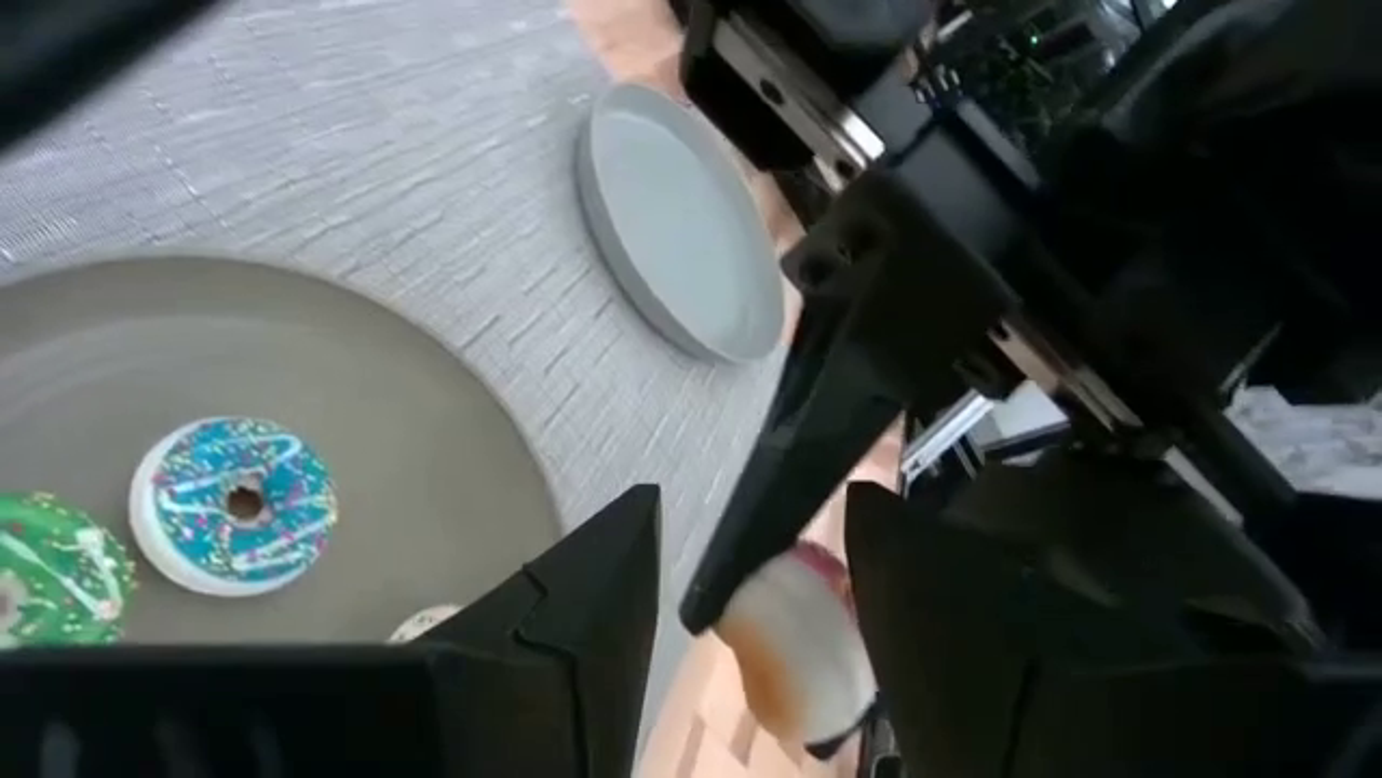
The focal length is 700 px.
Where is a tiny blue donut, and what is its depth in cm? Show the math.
Location: (232, 493)
Opposite edges: (233, 418), (233, 595)
Size in the image = 595 - 418 = 177 px
True size ≈ 4.8 cm
Depth = focal length * true size / size in the image = 700 * 4.8 / 177 = 19.0 cm
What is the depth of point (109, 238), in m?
0.20
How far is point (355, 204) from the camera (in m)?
0.28
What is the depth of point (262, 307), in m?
0.22
